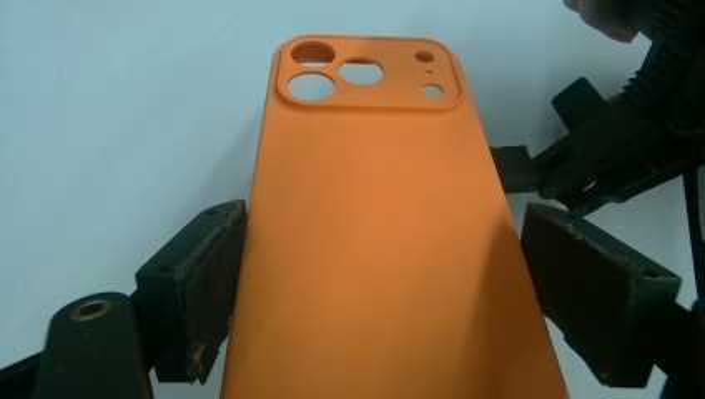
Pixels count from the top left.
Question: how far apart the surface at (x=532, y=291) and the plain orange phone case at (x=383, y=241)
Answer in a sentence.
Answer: That's roughly 3.8 centimeters.

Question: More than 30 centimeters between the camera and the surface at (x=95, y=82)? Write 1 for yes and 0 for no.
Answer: 0

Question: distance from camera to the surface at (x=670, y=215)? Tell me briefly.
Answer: 23.1 centimeters.

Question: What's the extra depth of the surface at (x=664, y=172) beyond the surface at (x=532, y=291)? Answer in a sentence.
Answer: The surface at (x=664, y=172) is 5.6 centimeters farther back.

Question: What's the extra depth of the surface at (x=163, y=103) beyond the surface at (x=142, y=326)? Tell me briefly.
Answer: Approximately 16.2 centimeters.

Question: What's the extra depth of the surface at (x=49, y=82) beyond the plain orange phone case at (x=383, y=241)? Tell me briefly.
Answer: Looks like 13.1 centimeters.

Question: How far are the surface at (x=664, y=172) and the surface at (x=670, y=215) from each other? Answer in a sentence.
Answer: It's about 12.3 centimeters.

